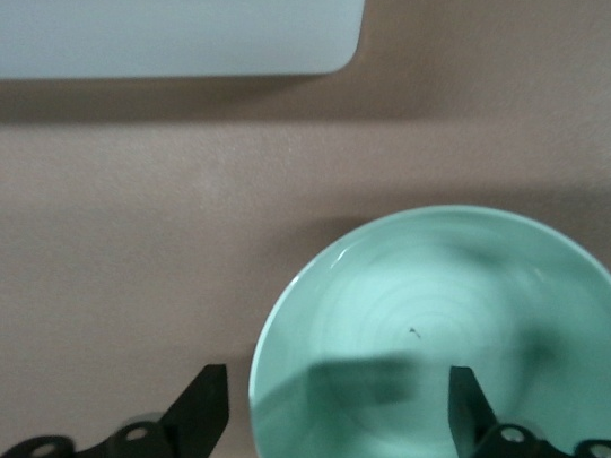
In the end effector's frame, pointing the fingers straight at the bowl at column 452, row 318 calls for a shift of 45 mm to the right and 28 mm up.
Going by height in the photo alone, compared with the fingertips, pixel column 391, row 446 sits lower.
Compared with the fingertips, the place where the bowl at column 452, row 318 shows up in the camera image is higher.
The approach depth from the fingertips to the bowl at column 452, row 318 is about 10 mm.
